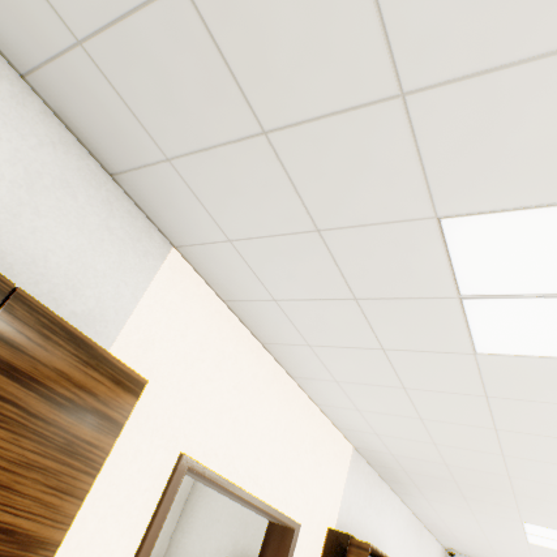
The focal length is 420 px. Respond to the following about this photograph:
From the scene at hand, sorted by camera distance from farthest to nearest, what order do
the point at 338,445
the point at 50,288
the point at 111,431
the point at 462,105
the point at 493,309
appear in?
1. the point at 338,445
2. the point at 493,309
3. the point at 50,288
4. the point at 111,431
5. the point at 462,105

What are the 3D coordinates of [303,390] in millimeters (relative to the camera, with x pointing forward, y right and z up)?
(3430, 206, -928)

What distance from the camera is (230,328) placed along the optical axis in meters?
2.70

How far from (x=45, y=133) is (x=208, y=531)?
9.50 m

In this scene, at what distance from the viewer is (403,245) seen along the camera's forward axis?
1.73 metres

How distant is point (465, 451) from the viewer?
3.35 metres

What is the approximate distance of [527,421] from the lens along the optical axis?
260 centimetres

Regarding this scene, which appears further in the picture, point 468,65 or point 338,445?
point 338,445

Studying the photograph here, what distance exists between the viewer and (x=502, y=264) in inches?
64.3

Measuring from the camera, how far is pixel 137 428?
2.08 meters

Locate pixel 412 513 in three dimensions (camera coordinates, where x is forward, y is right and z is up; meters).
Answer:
(5.85, 1.91, -3.33)

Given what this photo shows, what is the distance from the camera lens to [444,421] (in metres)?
3.01

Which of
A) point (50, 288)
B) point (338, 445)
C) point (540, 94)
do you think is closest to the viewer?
point (540, 94)

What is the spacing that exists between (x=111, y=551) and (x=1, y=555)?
35.2 inches

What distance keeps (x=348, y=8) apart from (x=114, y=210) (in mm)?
1391

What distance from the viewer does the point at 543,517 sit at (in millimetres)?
4048

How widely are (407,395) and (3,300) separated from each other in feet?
8.11

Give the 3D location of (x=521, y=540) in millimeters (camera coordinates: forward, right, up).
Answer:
(5091, 3009, -3252)

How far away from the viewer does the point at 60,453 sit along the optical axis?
133 cm

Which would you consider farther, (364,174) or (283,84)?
(364,174)

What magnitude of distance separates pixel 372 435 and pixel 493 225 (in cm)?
277

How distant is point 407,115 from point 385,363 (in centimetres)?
169

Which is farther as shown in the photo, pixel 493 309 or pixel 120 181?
pixel 120 181
